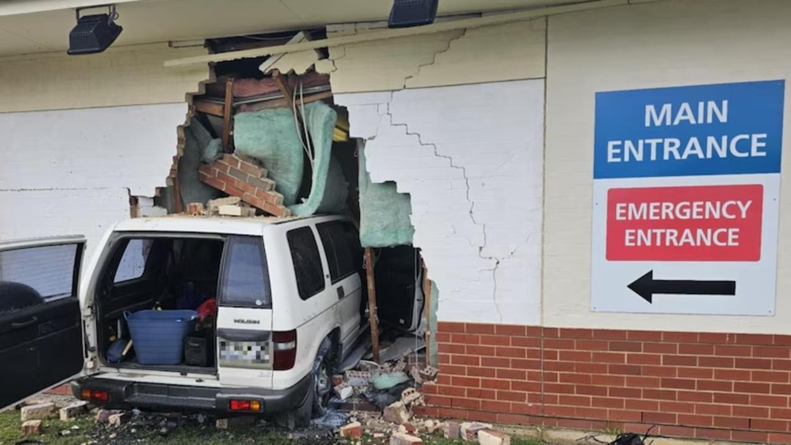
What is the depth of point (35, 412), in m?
4.531
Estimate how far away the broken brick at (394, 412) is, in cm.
437.9
